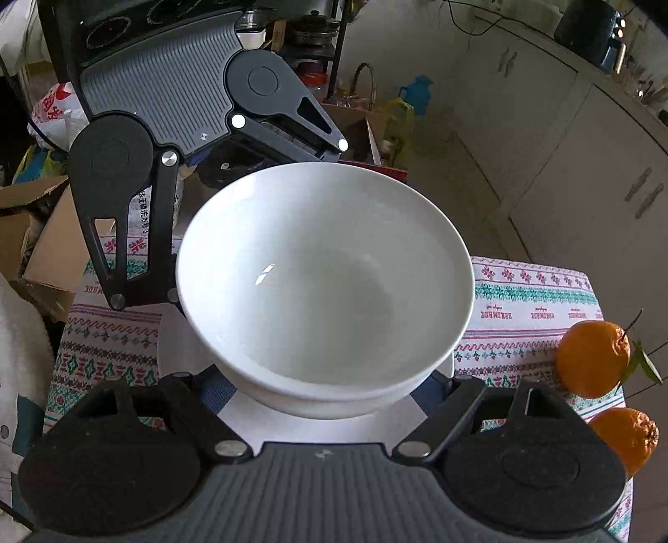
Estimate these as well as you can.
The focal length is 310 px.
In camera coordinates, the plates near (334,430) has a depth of 7 inches.
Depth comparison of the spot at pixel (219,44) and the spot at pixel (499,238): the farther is the spot at pixel (499,238).
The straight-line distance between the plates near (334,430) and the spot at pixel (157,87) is 8 inches.
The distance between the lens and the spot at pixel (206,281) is 4 inches.
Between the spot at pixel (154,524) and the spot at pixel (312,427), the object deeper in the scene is the spot at pixel (312,427).
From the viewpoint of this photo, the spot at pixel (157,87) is 4 inches away.
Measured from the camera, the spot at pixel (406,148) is 43 inches away.
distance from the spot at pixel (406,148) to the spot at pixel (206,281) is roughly 46 inches
